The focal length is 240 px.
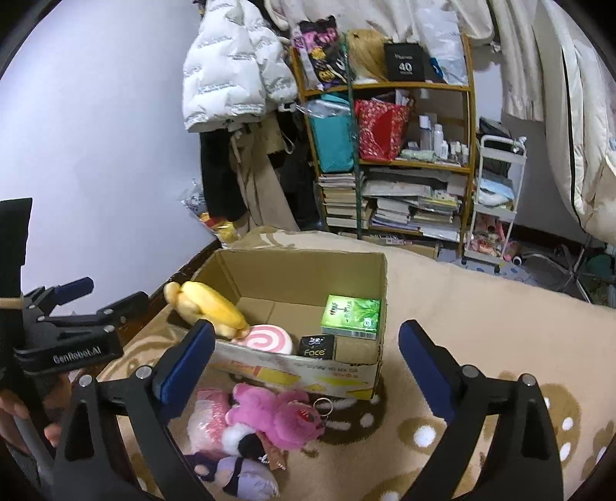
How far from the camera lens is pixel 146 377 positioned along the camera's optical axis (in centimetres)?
6.1

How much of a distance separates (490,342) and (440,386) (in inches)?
11.62

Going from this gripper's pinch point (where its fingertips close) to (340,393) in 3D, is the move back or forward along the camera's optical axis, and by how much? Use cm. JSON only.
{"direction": "forward", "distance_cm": 10.6}

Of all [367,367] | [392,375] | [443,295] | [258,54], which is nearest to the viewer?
[367,367]

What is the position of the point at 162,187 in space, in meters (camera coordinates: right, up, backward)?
(-0.715, 0.341, -0.989)

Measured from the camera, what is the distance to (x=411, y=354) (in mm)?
91

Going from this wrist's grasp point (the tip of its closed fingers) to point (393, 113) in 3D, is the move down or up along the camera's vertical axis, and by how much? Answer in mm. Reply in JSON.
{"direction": "up", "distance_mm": 567}

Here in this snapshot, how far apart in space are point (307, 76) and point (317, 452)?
1.100 metres

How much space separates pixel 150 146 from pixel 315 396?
120.3 cm

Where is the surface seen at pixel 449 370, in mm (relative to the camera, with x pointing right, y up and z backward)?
(51, -41, -67)

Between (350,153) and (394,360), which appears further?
(350,153)

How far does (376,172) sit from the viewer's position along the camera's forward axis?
96.1 centimetres

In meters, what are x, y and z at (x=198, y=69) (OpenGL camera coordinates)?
(-0.378, 0.649, -0.574)

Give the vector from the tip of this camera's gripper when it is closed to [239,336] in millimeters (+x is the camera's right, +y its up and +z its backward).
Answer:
(-80, -57, -130)

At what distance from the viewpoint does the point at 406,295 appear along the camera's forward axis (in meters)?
0.357

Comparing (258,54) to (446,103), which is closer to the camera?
(258,54)

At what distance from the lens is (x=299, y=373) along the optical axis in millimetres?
216

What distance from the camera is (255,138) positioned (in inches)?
36.95

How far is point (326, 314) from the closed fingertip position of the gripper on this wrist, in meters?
0.187

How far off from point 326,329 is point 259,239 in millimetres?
361

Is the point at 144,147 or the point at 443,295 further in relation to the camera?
the point at 144,147

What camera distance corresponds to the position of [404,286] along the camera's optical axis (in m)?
0.374

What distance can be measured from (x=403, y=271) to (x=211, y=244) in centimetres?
118.6

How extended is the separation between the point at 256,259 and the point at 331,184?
0.773m

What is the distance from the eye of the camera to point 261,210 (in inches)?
45.24

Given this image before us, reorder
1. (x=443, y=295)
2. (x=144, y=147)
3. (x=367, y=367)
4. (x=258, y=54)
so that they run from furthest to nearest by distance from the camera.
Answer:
(x=144, y=147) → (x=258, y=54) → (x=443, y=295) → (x=367, y=367)

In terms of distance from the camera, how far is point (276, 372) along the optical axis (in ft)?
0.755
